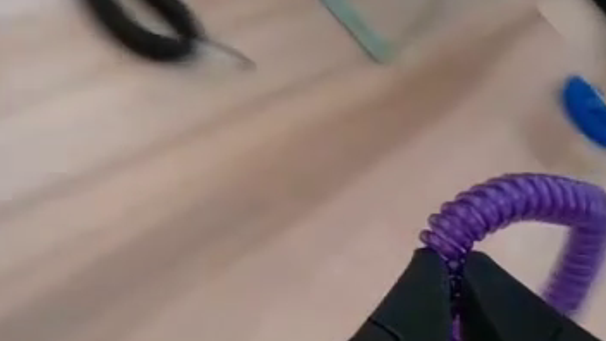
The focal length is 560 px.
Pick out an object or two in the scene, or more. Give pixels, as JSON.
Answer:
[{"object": "purple coiled band", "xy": [531, 195]}]

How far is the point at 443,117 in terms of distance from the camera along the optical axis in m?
0.295

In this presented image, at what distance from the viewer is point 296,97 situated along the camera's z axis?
0.840 feet

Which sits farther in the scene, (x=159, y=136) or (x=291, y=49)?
(x=291, y=49)

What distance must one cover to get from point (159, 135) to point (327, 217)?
0.231 feet

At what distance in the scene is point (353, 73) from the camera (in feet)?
0.925

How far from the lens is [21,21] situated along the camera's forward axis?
0.713 feet

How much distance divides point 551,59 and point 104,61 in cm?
30.9

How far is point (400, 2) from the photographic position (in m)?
0.336

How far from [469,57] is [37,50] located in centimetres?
23.5

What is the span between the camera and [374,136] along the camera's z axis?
0.867ft

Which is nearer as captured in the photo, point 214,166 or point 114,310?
point 114,310

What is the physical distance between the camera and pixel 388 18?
32.1cm

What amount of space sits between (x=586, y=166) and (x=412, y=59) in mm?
136

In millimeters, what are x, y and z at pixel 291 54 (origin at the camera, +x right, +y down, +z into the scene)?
(-4, -55, 269)

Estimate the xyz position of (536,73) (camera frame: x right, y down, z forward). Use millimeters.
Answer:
(162, -68, 368)

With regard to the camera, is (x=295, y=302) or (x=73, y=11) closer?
(x=295, y=302)

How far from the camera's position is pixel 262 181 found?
0.224 m
